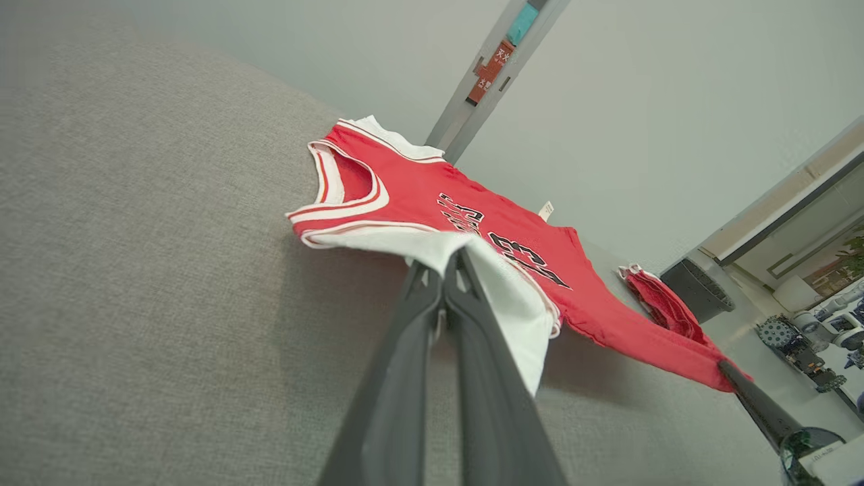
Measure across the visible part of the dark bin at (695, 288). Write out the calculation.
True size ≈ 22.7 cm
Opposite edges: (675, 265), (718, 314)
Size in pixels = √((718 − 675)² + (314 − 265)²) = 65 px
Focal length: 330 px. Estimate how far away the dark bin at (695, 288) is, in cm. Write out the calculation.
Distance = focal length × true size / size in pixels = 330 × 22.7 / 65 = 115.2 cm
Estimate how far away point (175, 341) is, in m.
0.170
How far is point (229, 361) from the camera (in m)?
0.177
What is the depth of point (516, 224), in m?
0.453
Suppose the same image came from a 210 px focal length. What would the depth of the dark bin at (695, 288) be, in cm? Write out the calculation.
Distance = focal length × true size / size in pixels = 210 × 22.7 / 65 = 73.3 cm
